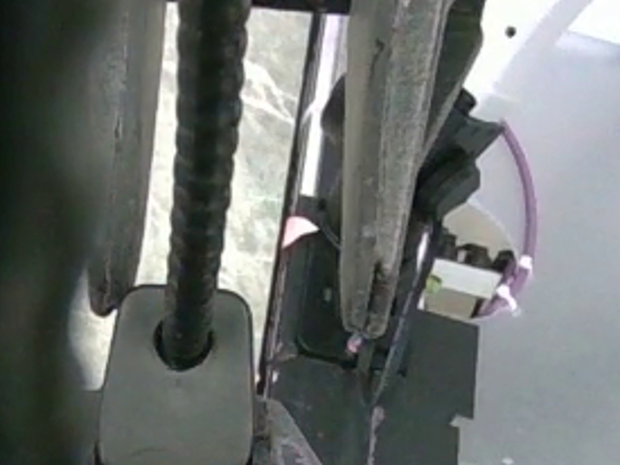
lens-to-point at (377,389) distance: 57.0 cm
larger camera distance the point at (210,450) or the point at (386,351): The point at (386,351)
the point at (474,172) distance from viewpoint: 54.3 cm
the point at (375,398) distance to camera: 56.7 cm
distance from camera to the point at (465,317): 61.9 cm
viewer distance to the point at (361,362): 58.0 cm
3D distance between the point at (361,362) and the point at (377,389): 2.0 cm
